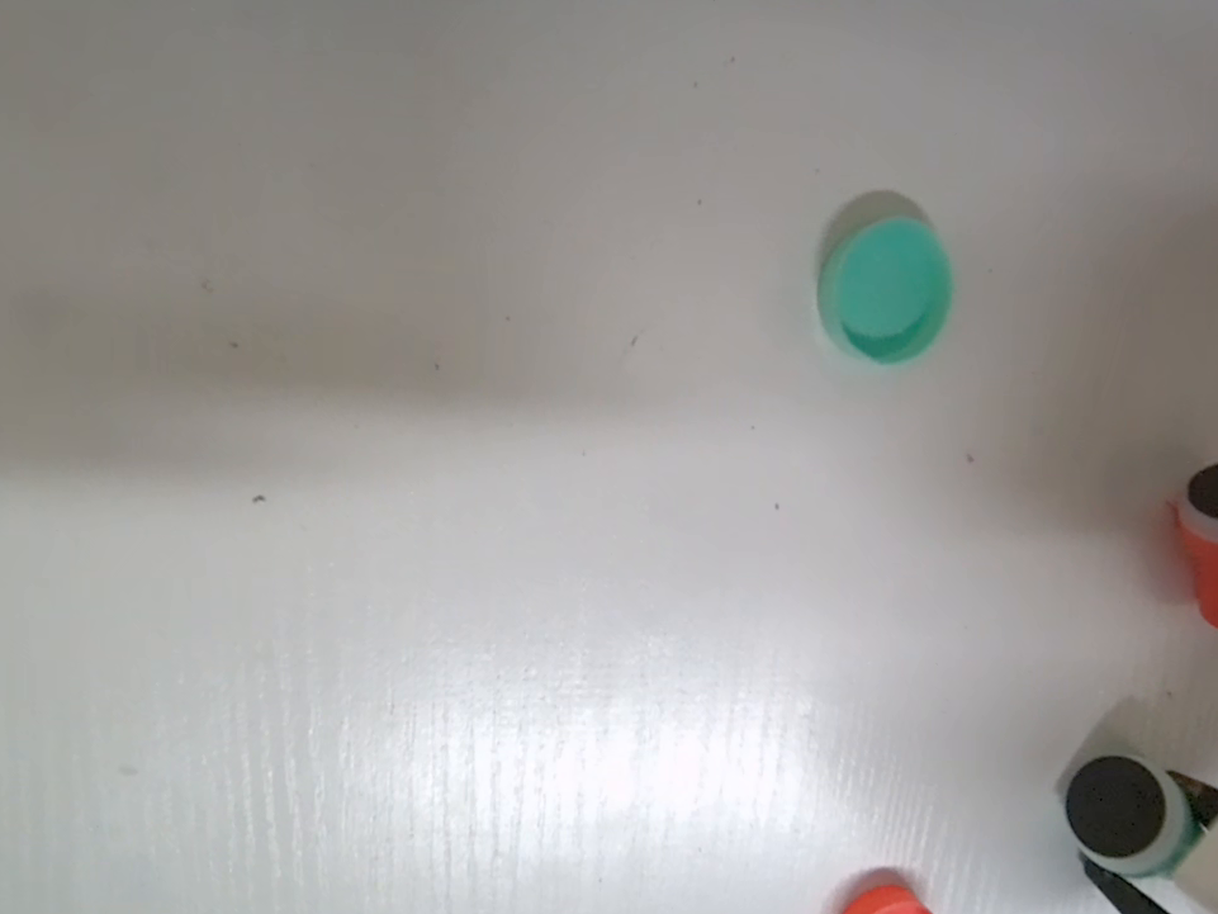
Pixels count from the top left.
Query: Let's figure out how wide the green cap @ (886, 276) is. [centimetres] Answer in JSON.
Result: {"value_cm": 2.9}
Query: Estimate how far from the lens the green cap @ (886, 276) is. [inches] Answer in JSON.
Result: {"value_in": 6.8}
